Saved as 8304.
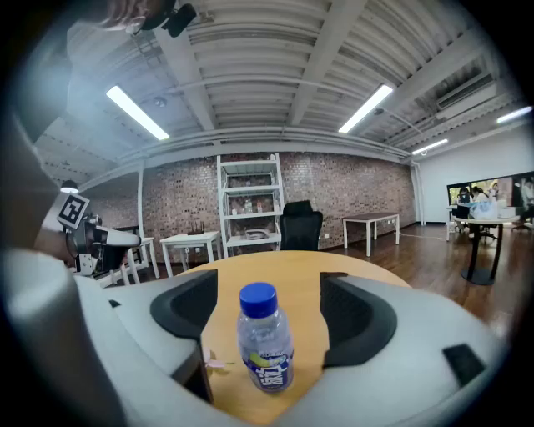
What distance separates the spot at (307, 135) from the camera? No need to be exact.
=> About 2.2 meters.
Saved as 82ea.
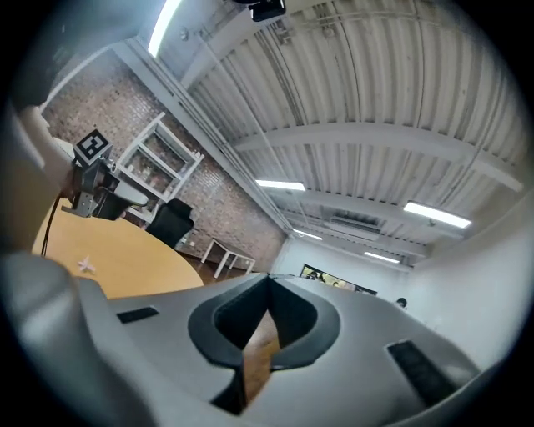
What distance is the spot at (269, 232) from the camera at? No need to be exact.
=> The camera is 5.0 meters from the spot at (269, 232).
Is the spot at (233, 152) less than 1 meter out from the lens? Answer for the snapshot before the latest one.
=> No
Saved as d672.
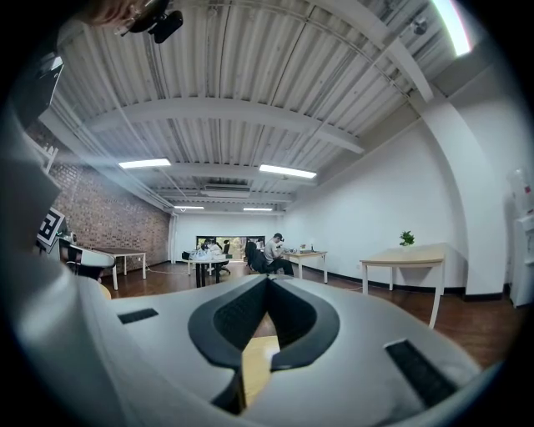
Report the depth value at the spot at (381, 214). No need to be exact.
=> It's about 1.8 meters away.
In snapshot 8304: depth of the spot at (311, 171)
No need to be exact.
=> Somewhere near 2.6 meters.
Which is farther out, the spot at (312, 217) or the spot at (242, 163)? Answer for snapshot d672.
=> The spot at (312, 217) lies farther out.
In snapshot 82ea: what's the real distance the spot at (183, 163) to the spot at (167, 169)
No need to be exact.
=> About 0.8 meters.
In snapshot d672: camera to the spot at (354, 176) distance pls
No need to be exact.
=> 2.3 meters or so.
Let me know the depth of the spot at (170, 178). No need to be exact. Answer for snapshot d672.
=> Maybe 2.6 meters.
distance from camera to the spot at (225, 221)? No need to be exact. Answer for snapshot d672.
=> I'd estimate 5.3 meters.
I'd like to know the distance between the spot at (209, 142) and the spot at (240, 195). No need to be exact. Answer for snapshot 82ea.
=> Best guess: 1.6 meters.
